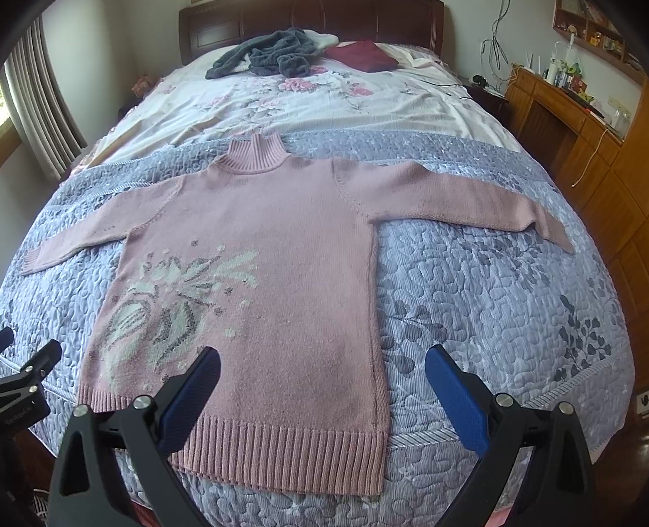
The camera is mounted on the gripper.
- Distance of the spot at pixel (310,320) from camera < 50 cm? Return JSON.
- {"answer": true}
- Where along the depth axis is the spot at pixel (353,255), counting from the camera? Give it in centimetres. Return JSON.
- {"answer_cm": 35}
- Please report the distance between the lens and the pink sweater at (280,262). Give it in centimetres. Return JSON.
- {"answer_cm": 36}
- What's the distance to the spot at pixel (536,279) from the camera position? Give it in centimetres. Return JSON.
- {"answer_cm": 31}
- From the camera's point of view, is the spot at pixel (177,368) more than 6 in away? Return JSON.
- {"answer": true}
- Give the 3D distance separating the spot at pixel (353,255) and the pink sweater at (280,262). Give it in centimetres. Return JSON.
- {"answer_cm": 10}
